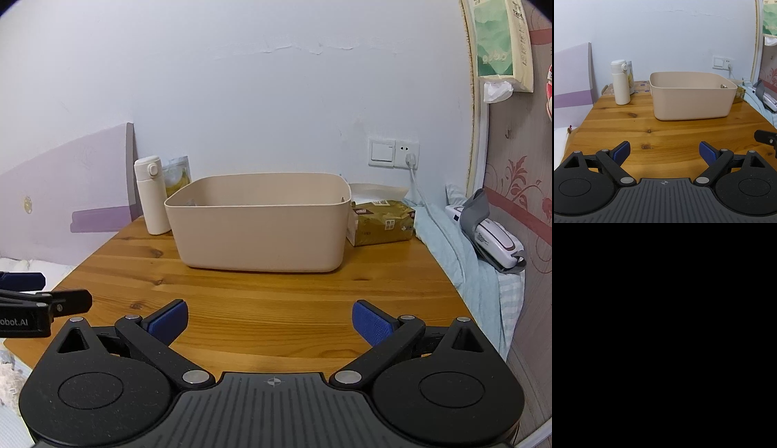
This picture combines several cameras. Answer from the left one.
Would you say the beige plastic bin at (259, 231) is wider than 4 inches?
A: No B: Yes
B
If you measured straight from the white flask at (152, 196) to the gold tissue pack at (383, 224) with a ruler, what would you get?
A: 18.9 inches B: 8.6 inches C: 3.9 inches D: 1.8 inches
A
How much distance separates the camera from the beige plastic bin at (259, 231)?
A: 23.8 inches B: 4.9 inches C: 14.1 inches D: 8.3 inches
C
